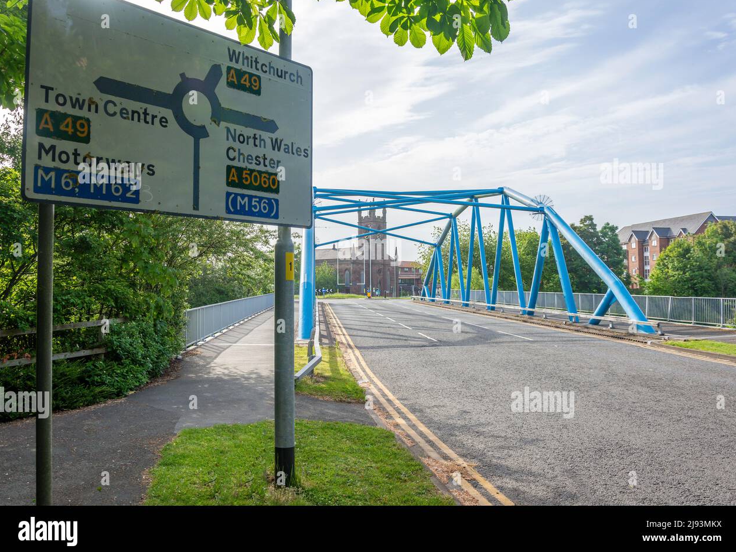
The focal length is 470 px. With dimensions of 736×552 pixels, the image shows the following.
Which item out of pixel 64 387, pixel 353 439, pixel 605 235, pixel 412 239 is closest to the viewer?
pixel 353 439

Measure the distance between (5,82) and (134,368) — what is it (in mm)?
5732

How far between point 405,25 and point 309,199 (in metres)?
1.78

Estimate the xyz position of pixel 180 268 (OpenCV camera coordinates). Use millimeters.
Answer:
(-5612, -235, 14022)

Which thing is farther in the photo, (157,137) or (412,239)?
(412,239)

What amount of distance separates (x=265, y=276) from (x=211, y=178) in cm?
2418

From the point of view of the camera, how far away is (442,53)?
4.06 meters

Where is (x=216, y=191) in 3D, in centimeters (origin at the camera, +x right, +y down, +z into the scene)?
(-128, -71, 394)

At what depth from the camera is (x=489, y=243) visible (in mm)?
71575

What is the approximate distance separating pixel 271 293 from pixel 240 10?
44.8m

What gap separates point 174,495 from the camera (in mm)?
4257

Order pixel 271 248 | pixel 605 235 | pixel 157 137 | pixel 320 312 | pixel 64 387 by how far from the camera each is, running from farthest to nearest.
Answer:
pixel 605 235, pixel 320 312, pixel 271 248, pixel 64 387, pixel 157 137

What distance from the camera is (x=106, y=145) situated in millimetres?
3190

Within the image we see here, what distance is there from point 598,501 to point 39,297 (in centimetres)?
482

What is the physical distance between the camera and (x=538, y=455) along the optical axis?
5.75 metres

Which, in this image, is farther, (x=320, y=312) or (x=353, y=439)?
(x=320, y=312)

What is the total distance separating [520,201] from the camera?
28108 millimetres

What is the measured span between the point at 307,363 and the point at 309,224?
6.27 m

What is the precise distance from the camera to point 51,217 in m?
2.58

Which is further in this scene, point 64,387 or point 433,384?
point 433,384

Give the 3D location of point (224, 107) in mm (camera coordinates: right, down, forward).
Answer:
(-1246, -1465, 4073)

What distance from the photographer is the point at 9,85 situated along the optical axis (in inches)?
183

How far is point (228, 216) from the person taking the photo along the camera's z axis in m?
3.99
